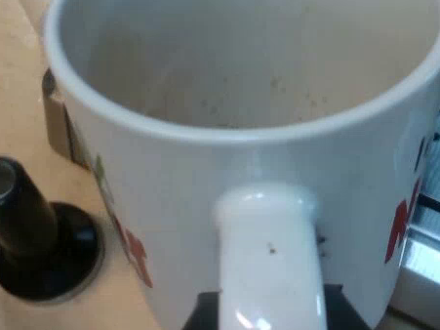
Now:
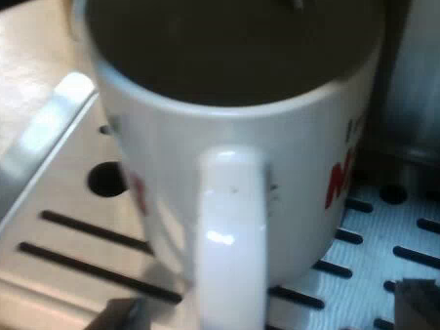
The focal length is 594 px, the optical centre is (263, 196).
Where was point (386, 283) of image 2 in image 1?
hidden
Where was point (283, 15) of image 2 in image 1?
out of view
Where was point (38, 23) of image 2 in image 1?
out of view
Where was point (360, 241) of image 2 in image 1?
hidden
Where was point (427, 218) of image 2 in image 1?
out of view
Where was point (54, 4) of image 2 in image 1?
out of view
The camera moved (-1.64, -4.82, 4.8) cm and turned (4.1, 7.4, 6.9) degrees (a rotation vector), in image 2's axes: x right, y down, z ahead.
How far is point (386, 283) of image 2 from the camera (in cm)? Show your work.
Match in image 1: hidden, so can't triangulate
Depth by eye ≈ 21.9 cm
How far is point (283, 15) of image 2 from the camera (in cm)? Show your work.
Match in image 1: out of view, so can't triangulate
Depth by eye ≈ 15.2 cm
